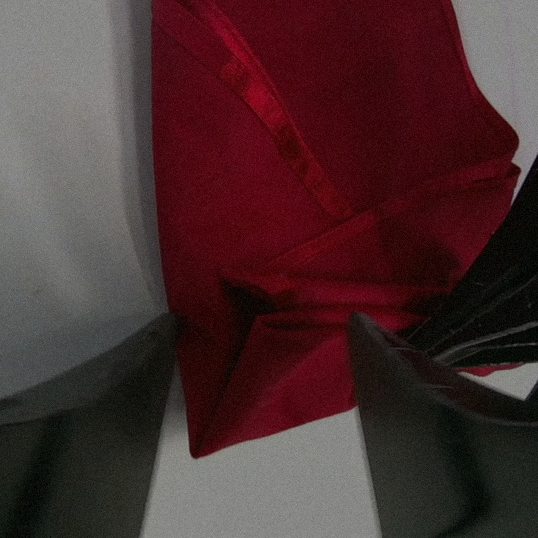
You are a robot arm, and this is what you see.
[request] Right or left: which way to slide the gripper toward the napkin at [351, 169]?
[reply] right
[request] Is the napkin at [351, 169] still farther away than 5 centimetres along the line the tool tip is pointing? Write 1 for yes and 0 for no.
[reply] 1
